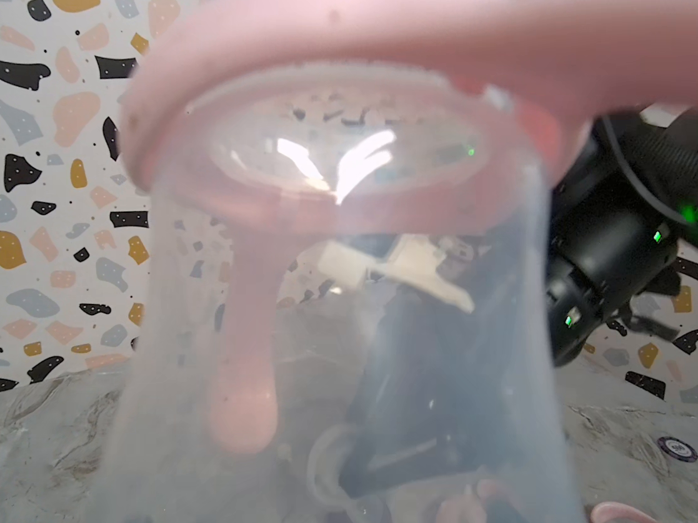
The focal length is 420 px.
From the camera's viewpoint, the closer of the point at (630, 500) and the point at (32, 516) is the point at (32, 516).
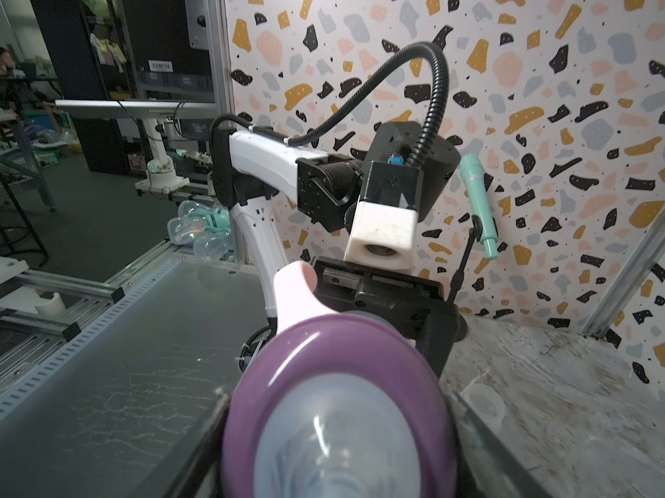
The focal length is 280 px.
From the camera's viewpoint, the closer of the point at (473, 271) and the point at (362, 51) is the point at (362, 51).
